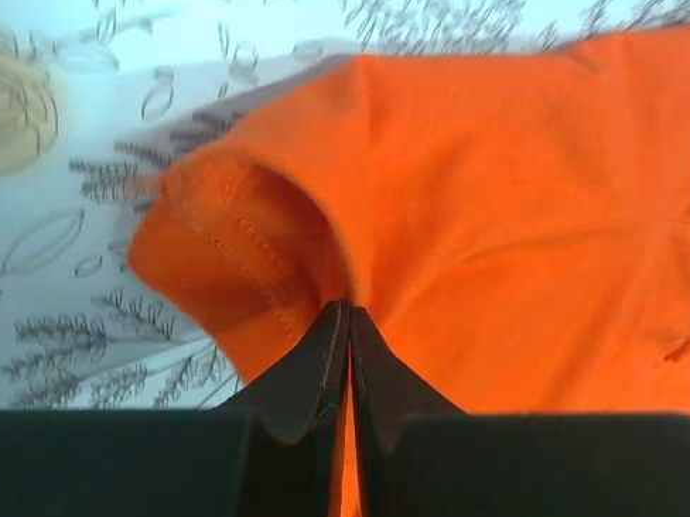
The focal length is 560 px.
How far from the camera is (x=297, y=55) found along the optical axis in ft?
0.452

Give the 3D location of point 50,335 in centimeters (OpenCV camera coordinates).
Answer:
(-7.1, 1.9, 13.4)

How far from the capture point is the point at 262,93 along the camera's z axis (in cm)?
13.7

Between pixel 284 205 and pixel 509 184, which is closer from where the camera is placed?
pixel 284 205

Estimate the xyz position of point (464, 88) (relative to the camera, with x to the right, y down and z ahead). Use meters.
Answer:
(0.035, -0.050, 0.161)

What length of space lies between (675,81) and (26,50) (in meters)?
0.213

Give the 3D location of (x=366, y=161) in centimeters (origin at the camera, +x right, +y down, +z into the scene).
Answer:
(0.6, -2.6, 14.8)

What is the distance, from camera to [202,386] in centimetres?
16.1

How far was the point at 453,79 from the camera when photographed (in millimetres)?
159

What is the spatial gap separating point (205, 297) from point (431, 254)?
6.9 centimetres

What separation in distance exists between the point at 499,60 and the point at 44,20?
12.3 centimetres

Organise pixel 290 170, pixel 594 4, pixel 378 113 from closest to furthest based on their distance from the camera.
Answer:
pixel 290 170 < pixel 378 113 < pixel 594 4

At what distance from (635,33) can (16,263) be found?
0.675ft

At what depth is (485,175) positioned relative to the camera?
17.5cm

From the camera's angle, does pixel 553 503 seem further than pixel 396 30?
No

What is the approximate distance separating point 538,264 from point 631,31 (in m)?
0.089

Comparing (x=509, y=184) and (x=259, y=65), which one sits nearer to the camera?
(x=259, y=65)

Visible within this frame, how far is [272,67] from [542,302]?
142 millimetres

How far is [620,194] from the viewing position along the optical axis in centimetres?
20.8

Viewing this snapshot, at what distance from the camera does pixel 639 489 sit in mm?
31

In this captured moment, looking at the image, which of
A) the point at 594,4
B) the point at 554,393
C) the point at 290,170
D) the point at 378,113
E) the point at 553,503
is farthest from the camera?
the point at 554,393

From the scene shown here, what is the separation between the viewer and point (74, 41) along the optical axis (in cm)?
11.3

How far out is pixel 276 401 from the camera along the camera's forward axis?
0.082 meters
